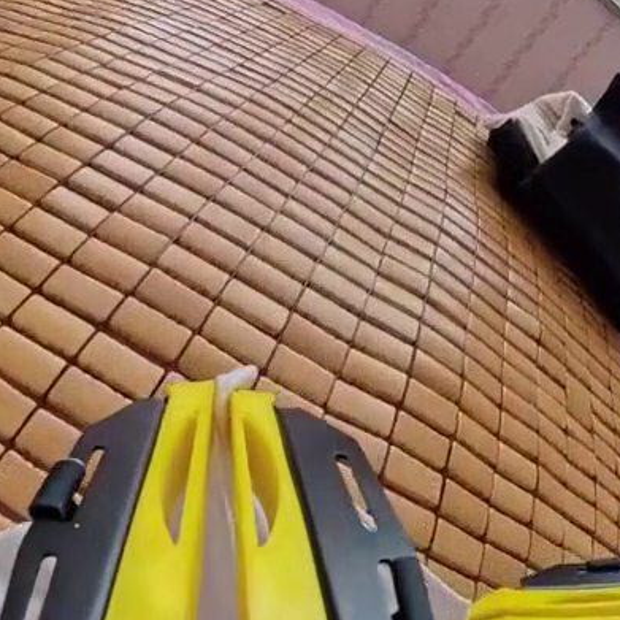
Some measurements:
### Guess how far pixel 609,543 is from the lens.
Approximately 11.4 in.

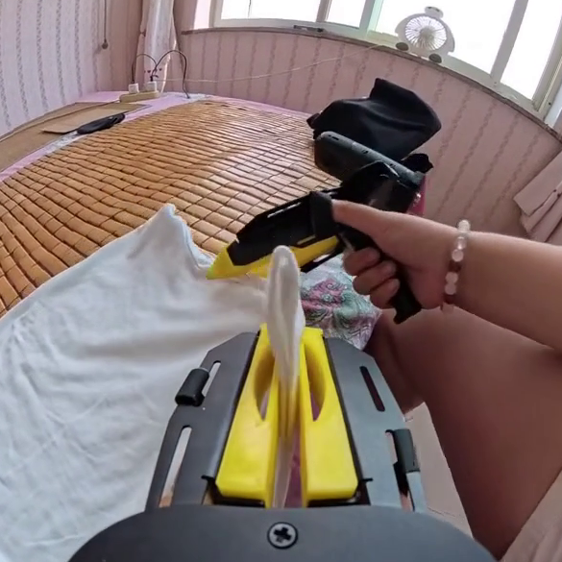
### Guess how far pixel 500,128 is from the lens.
Approximately 38.7 in.

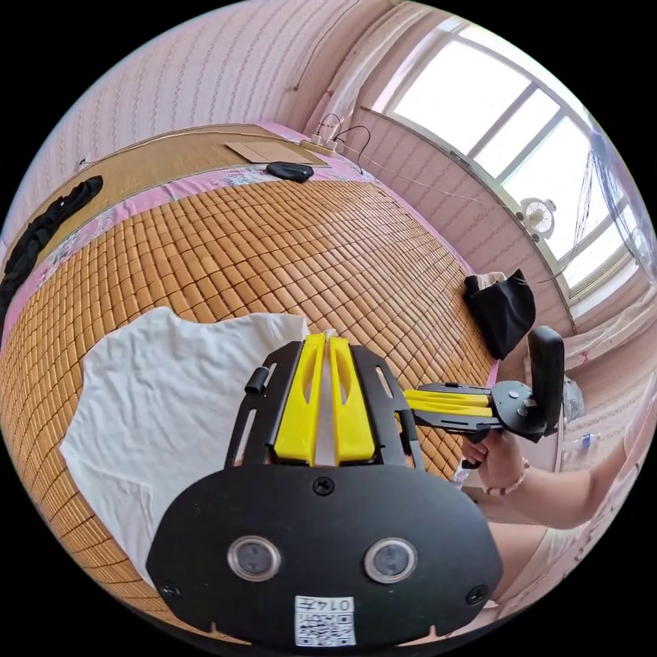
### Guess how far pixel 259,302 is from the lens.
Approximately 11.3 in.

